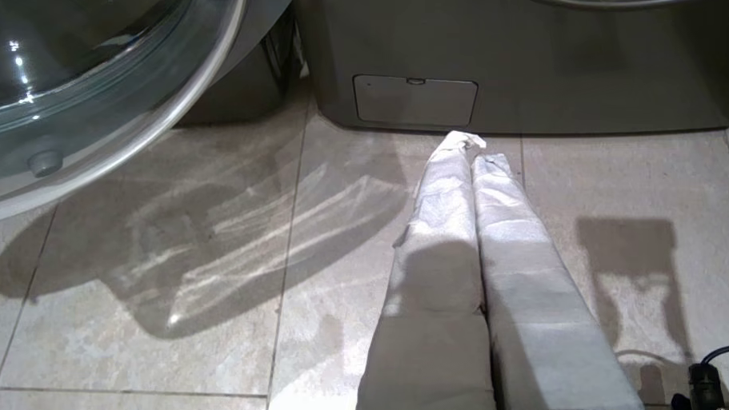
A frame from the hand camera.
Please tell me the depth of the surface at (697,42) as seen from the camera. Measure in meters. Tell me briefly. Looking through the camera, the surface at (697,42) is about 0.571 meters away.
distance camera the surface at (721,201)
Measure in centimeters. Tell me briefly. The distance between the lens and the surface at (721,201) is 72.6 centimeters.
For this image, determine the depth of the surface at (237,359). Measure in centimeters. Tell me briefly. Measured from the camera, the surface at (237,359) is 68.8 centimeters away.
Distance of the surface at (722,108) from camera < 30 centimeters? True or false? False.
